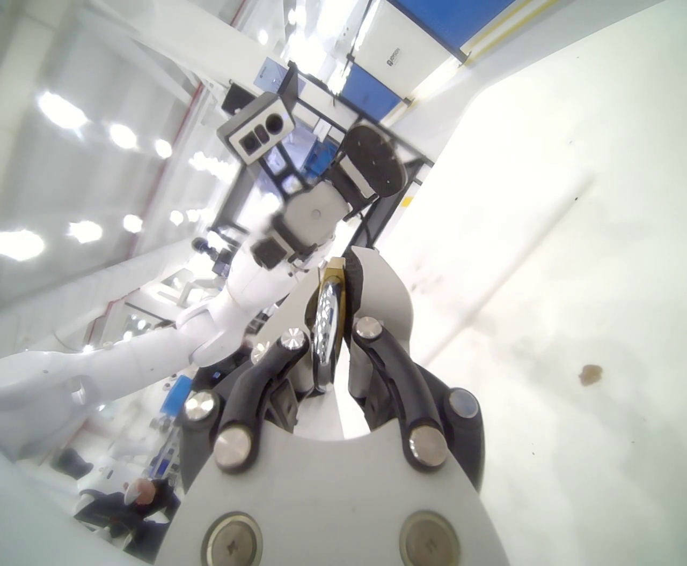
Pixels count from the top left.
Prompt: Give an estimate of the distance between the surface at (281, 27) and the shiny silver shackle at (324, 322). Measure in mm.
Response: 5325

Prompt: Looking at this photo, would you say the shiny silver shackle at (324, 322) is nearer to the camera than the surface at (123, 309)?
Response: yes

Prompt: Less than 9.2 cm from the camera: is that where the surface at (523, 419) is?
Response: no

